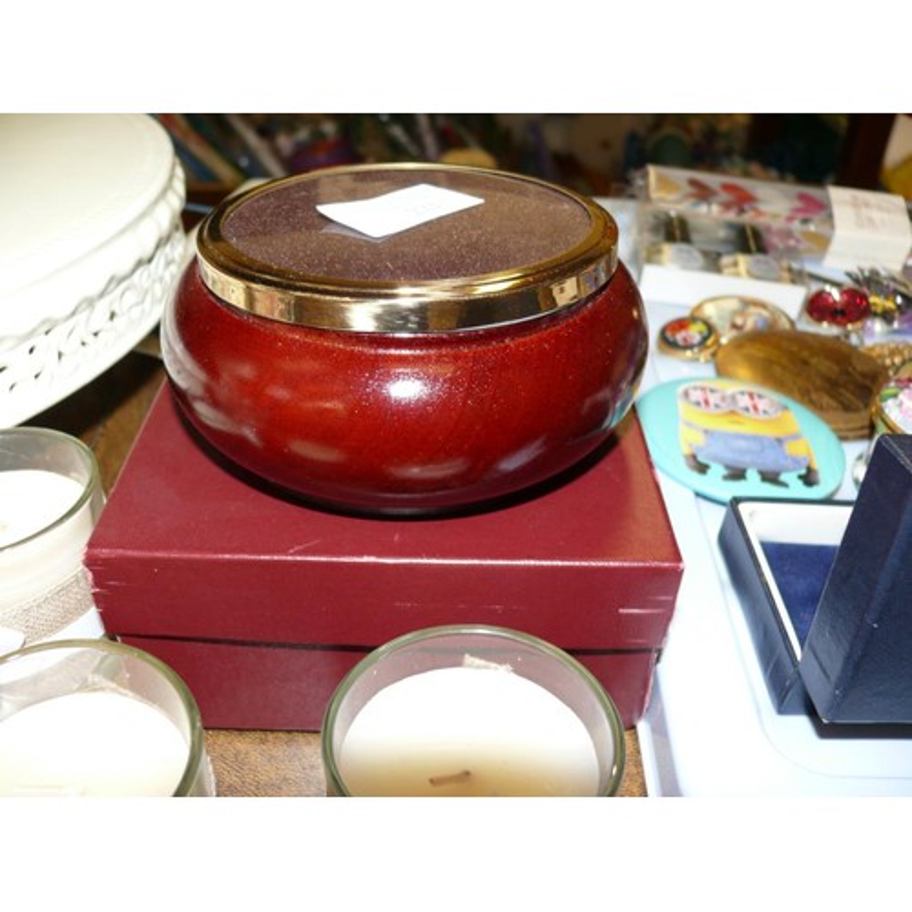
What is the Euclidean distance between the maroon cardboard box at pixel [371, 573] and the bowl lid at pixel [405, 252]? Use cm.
around 7.2 centimetres
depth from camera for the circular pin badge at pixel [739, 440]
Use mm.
around 395 millimetres
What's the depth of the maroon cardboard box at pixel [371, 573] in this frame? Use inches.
around 12.2 inches
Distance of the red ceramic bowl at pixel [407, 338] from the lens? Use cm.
around 28.6 centimetres
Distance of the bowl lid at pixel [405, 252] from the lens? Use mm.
around 299 millimetres
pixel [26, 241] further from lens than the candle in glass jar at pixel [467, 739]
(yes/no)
yes
